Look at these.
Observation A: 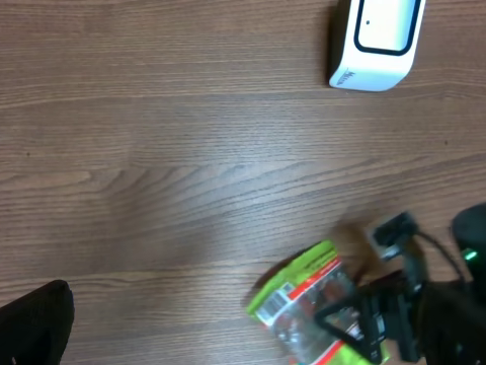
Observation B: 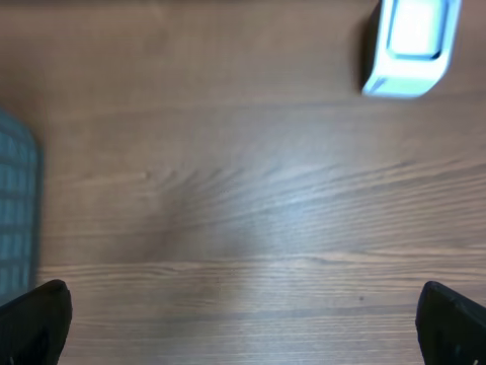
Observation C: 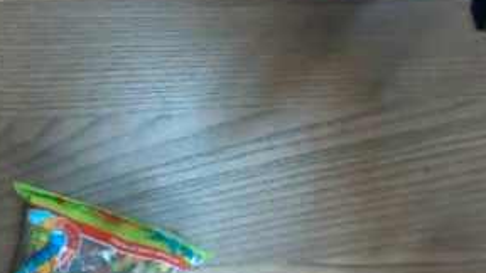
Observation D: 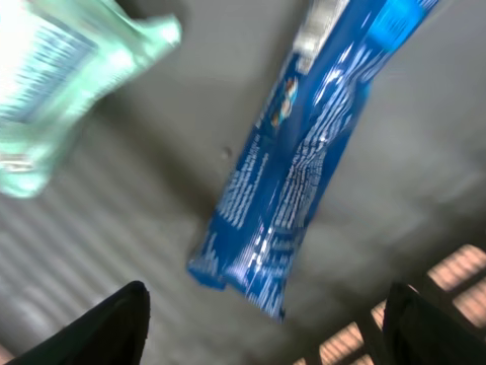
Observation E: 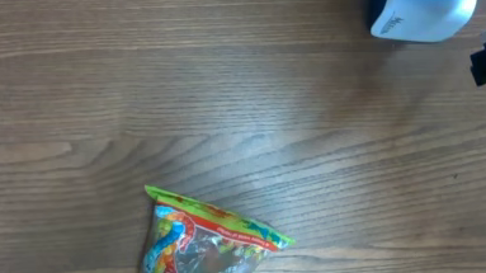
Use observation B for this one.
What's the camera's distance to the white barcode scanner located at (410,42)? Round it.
41 centimetres
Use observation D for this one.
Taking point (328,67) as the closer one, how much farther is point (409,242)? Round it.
3 centimetres
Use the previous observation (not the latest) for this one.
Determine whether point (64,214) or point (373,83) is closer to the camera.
Point (373,83)
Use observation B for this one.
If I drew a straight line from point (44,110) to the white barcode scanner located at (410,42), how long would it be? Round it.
50 centimetres
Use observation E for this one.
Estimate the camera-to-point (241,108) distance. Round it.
42 centimetres
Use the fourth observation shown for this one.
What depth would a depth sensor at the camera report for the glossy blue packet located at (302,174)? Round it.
16 centimetres
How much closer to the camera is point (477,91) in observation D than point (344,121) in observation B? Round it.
31 centimetres
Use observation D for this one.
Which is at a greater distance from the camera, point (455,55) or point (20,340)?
Point (20,340)
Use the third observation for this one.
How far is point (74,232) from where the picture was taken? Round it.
36 centimetres
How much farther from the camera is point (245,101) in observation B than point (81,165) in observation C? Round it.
7 centimetres
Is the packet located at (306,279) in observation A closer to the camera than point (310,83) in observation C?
Yep
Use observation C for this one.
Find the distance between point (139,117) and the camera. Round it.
41 centimetres
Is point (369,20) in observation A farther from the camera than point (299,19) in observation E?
Nope
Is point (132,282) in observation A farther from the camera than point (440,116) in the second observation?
Nope
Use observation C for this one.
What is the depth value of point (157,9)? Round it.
42 centimetres
